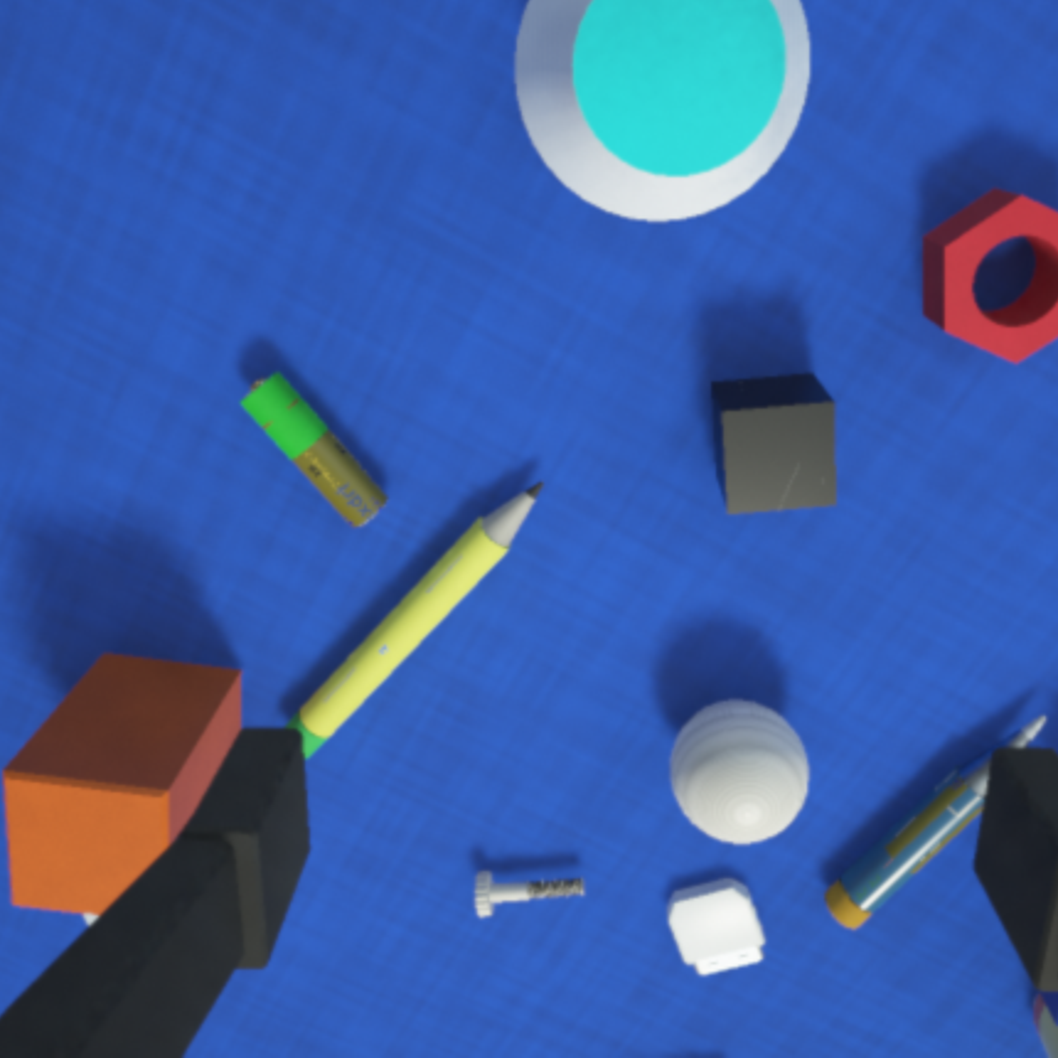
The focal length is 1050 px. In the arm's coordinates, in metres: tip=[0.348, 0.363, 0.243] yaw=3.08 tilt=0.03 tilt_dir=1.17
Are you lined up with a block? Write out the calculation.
Block: at (773, 444)
Going straight down, the gripper lands at: (617, 397)
Gap right in the image ≈ 0.041 m
Gap up in the image ≈ -0.003 m
Image right, in the arm's axes = (cos(yaw), sin(yaw)) = (cos(3.08), sin(3.08)) = (-0.998, 0.062)
Image up, in the arm's axes = (-sin(yaw), cos(yaw)) = (-0.062, -0.998)
Move = gap right × image right + gap up × image up = 0.041 × (-0.998, 0.062) + (-0.003) × (-0.062, -0.998) = (-0.041, 0.006) m
New position = tip + move = (0.348, 0.363) + (-0.041, 0.006) = (0.307, 0.369) m
Distance to move = √((-0.041)² + 0.006²) = 0.041 m
Lined up (within 0.02 m)? 0.041 ≥ 0.02, so no
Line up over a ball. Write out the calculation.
Ball: at (739, 771)
Going straight down, the gripper lands at: (617, 397)
Gap right in the image ≈ 0.039 m
Gap up in the image ≈ -0.102 m
Image right, in the arm's axes = (cos(yaw), sin(yaw)) = (cos(3.08), sin(3.08)) = (-0.998, 0.062)
Image up, in the arm's axes = (-sin(yaw), cos(yaw)) = (-0.062, -0.998)
Move = gap right × image right + gap up × image up = 0.039 × (-0.998, 0.062) + (-0.102) × (-0.062, -0.998) = (-0.033, 0.104) m
New position = tip + move = (0.348, 0.363) + (-0.033, 0.104) = (0.315, 0.467) m
Distance to move = √((-0.033)² + 0.104²) = 0.109 m
Lined up to begin with (within 0.02 m)? 0.109 ≥ 0.02, so no
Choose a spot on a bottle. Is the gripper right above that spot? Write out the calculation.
Bottle: at (663, 62)
Going straight down, the gripper lands at: (617, 397)
Gap right in the image ≈ 0.000 m
Gap up in the image ≈ 0.090 m
Image right, in the arm's axes = (cos(yaw), sin(yaw)) = (cos(3.08), sin(3.08)) = (-0.998, 0.062)
Image up, in the arm's axes = (-sin(yaw), cos(yaw)) = (-0.062, -0.998)
Move = gap right × image right + gap up × image up = 0.000 × (-0.998, 0.062) + 0.090 × (-0.062, -0.998) = (-0.006, -0.090) m
New position = tip + move = (0.348, 0.363) + (-0.006, -0.090) = (0.342, 0.273) m
Distance to move = √((-0.006)² + (-0.090)²) = 0.090 m
Lined up (within 0.02 m)? 0.090 ≥ 0.02, so no
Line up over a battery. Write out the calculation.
Battery: at (313, 449)
Going straight down, the gripper lands at: (617, 397)
Gap right in the image ≈ -0.087 m
Gap up in the image ≈ -0.014 m
Image right, in the arm's axes = (cos(yaw), sin(yaw)) = (cos(3.08), sin(3.08)) = (-0.998, 0.062)
Image up, in the arm's axes = (-sin(yaw), cos(yaw)) = (-0.062, -0.998)
Move = gap right × image right + gap up × image up = -0.087 × (-0.998, 0.062) + (-0.014) × (-0.062, -0.998) = (0.088, 0.009) m
New position = tip + move = (0.348, 0.363) + (0.088, 0.009) = (0.436, 0.372) m
Distance to move = √(0.088² + 0.009²) = 0.088 m
Lined up to begin with (within 0.02 m)? 0.088 ≥ 0.02, so no
